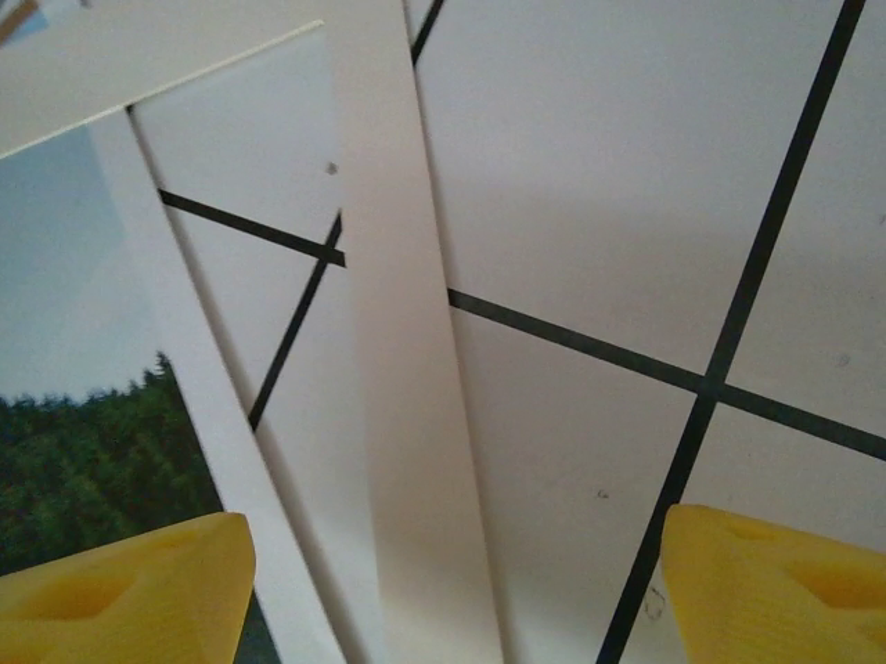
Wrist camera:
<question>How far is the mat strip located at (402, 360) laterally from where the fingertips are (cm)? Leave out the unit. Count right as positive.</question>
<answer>-1.2</answer>
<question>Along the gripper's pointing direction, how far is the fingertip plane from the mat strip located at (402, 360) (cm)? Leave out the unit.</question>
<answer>4.9</answer>
